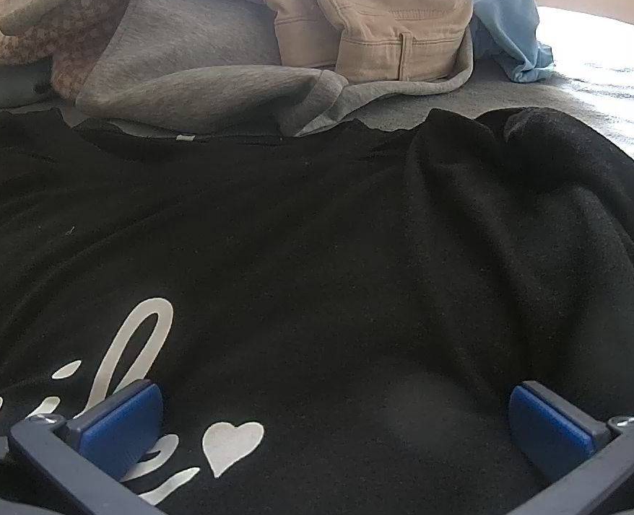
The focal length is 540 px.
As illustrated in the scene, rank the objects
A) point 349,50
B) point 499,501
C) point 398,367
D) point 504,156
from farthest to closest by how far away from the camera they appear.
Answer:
point 349,50, point 504,156, point 398,367, point 499,501

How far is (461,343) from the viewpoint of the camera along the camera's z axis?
144 mm

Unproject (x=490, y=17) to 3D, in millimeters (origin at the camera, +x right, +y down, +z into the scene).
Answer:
(156, -222, 435)

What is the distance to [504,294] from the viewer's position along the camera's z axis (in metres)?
0.160

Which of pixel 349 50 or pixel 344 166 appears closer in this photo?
pixel 344 166

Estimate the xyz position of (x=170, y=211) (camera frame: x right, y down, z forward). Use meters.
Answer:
(-0.060, -0.019, 0.214)

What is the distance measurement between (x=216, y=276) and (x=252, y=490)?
8.5cm

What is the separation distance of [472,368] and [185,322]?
86 millimetres

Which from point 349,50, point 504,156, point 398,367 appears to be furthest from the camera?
point 349,50

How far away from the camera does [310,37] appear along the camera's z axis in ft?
1.194

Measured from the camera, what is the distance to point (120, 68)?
1.089 feet

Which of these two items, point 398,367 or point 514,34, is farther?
point 514,34

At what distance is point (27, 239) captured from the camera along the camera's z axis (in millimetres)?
196

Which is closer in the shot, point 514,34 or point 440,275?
point 440,275

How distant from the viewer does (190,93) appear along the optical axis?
1.001ft

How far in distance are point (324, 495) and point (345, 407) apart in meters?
0.027

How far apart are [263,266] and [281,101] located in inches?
6.42

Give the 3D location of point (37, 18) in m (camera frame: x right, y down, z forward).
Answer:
(-0.208, -0.180, 0.329)

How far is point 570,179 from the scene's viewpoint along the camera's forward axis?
0.629 ft

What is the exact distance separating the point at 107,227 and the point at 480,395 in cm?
15.5

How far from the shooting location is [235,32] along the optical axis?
0.356 metres

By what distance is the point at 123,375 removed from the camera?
14.3 cm

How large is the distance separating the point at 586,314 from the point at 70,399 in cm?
14.9
